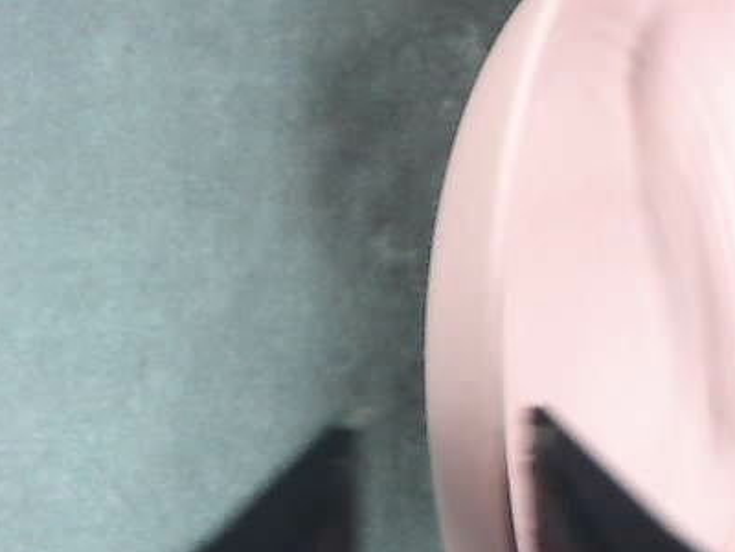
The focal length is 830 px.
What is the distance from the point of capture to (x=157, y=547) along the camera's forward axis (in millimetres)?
284

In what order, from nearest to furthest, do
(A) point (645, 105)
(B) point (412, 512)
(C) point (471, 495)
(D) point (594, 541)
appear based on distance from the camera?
1. (D) point (594, 541)
2. (C) point (471, 495)
3. (A) point (645, 105)
4. (B) point (412, 512)

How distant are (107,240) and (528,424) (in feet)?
0.688

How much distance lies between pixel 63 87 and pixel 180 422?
12.1cm

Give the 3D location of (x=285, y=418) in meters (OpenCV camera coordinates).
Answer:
(-0.027, 0.047, 0.284)

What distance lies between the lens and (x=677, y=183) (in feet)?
0.737

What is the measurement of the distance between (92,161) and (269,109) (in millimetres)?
62

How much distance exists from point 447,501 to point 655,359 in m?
0.120

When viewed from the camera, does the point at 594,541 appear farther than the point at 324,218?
No

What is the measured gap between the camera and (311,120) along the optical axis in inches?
11.36

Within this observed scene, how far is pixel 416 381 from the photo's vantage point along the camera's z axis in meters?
0.282

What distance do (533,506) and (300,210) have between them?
190 mm

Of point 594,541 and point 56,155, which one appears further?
point 56,155

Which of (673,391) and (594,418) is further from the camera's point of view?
(673,391)

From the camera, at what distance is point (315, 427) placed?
283 mm

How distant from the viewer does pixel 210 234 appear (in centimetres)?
28.8

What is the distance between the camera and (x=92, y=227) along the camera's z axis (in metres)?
0.291

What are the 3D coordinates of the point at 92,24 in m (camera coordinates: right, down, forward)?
(-0.094, -0.087, 0.295)

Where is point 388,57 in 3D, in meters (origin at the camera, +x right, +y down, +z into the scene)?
(0.007, -0.076, 0.288)

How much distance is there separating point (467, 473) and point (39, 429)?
0.693ft

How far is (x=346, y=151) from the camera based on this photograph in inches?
11.31

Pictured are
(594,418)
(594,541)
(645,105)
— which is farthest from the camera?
(645,105)

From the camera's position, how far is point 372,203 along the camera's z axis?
286 millimetres
